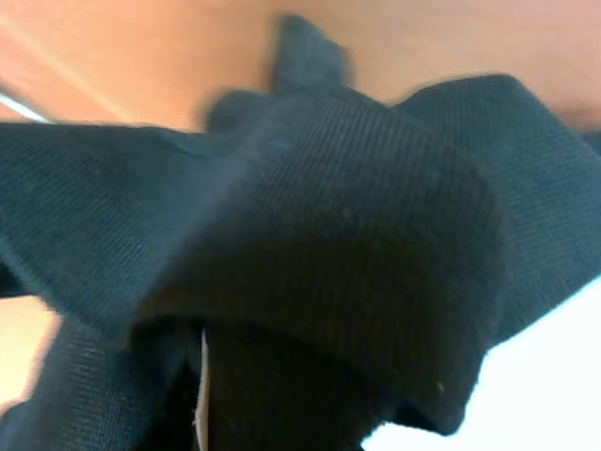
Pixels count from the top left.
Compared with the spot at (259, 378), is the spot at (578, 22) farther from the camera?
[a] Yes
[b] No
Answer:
[a]
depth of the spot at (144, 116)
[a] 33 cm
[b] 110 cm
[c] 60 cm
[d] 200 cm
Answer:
[a]
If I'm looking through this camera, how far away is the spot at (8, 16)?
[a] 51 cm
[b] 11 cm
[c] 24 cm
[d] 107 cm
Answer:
[c]
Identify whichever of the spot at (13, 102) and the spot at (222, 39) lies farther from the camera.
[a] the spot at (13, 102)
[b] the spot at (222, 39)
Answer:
[a]
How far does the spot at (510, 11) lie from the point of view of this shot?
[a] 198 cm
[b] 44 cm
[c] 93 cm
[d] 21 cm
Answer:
[d]
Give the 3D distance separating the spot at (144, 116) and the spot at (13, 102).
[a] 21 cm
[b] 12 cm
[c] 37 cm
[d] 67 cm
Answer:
[b]
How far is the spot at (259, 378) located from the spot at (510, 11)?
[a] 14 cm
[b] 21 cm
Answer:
[b]
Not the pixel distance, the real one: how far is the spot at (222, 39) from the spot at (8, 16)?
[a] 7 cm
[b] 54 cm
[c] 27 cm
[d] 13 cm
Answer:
[d]
